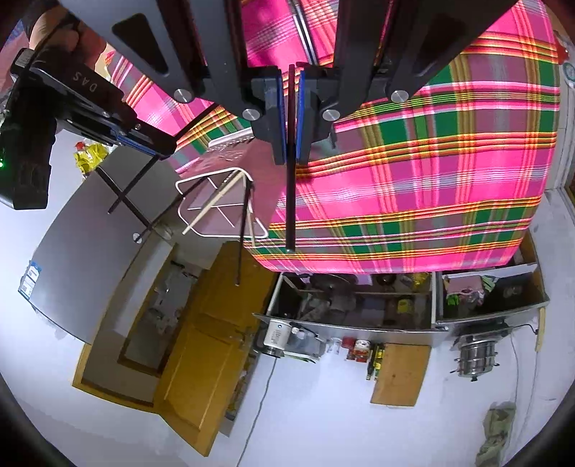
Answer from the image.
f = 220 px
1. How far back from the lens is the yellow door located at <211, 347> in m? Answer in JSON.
{"result_m": 1.42}
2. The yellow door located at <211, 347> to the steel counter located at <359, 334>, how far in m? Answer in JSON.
{"result_m": 1.11}
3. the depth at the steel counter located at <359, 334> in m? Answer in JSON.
{"result_m": 1.10}
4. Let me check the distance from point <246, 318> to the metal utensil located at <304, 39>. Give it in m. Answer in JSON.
{"result_m": 1.64}
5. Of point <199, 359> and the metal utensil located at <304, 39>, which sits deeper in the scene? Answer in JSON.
{"result": "point <199, 359>"}
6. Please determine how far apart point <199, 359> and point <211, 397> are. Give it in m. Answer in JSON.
{"result_m": 0.35}
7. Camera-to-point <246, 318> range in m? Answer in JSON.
{"result_m": 1.48}
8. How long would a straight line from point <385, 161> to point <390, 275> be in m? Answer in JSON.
{"result_m": 1.40}
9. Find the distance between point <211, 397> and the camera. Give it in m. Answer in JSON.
{"result_m": 1.10}
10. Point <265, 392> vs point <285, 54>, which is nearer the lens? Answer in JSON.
{"result": "point <285, 54>"}
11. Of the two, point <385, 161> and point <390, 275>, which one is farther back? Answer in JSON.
{"result": "point <390, 275>"}
